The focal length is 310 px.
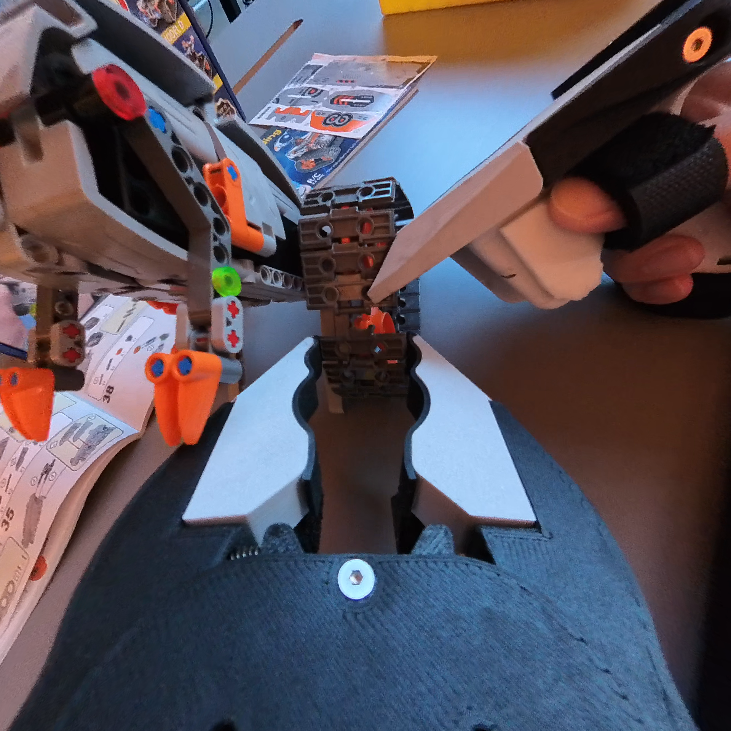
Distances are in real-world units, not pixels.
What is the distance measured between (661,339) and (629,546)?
0.095 m

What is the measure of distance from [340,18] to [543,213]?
20.43 inches

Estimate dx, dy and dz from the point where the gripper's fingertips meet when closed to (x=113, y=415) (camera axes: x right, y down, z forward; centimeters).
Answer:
(-17.3, 4.9, 5.8)

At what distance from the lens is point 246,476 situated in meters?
0.071

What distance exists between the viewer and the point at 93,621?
49 millimetres

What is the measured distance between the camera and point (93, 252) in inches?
2.94

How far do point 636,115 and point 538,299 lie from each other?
55mm

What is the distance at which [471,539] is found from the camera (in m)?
0.064

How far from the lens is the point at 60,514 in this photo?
181 millimetres

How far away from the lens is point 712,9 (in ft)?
0.219

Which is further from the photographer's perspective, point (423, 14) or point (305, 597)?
point (423, 14)

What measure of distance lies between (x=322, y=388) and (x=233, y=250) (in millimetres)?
98

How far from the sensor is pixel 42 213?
63mm

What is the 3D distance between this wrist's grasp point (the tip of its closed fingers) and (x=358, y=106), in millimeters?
279

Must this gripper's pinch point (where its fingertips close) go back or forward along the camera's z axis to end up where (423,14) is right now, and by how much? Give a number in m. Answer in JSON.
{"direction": "forward", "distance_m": 0.196}

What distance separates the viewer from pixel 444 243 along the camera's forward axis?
0.336 feet

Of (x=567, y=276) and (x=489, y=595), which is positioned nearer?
(x=489, y=595)

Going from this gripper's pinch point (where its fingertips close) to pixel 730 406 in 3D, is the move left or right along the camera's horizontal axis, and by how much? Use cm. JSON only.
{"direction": "right", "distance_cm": 15.4}

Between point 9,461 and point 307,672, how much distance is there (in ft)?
0.881

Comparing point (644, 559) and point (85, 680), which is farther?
point (644, 559)

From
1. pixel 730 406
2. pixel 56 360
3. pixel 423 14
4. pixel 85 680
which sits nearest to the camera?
pixel 85 680

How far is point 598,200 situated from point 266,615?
0.129 meters

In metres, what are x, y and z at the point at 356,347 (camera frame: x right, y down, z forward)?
(-0.004, -0.008, 0.133)

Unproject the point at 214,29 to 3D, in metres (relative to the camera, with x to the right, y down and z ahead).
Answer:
(-0.974, -2.165, 1.974)

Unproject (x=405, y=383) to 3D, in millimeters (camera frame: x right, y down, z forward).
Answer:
(18, 8, 138)

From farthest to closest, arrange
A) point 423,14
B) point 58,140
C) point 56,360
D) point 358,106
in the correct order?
point 423,14 > point 358,106 > point 56,360 > point 58,140

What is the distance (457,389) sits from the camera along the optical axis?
0.098 metres
